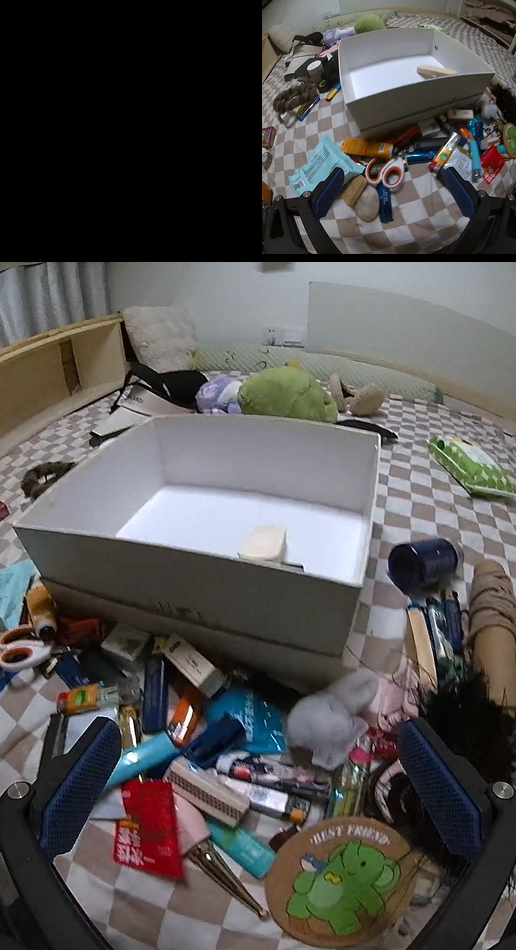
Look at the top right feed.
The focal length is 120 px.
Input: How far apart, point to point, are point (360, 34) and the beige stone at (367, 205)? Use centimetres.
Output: ~39.1 cm
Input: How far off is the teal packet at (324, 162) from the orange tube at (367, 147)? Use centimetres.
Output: They're about 8.4 cm apart.
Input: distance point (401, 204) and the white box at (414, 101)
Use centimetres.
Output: Best guess: 16.7 cm.
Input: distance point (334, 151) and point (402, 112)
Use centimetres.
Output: Straight line: 13.6 cm.
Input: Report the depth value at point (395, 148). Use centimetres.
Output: 19.3 cm from the camera.
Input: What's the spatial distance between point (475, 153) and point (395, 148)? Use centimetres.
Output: My estimate is 15.4 cm.
